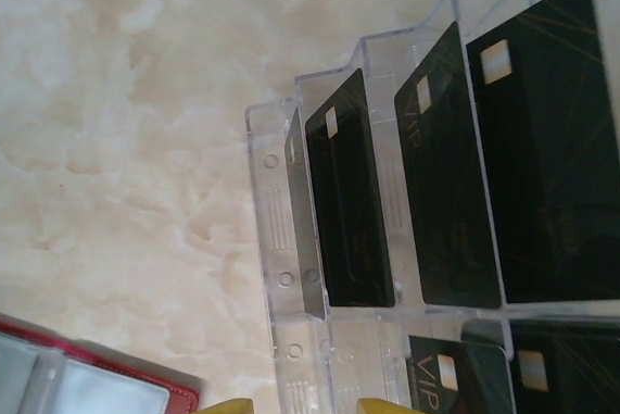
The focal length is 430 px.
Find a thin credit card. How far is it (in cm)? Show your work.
Location: (338, 130)
Endpoints: (332, 95), (361, 305)
Size in the image = √((361 - 332)² + (305 - 95)²) = 212 px
True size ≈ 8.3 cm
Depth = focal length × true size / size in the image = 430 × 8.3 / 212 = 16.8 cm
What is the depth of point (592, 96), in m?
0.108
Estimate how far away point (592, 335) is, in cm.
10.7
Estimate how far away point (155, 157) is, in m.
0.226
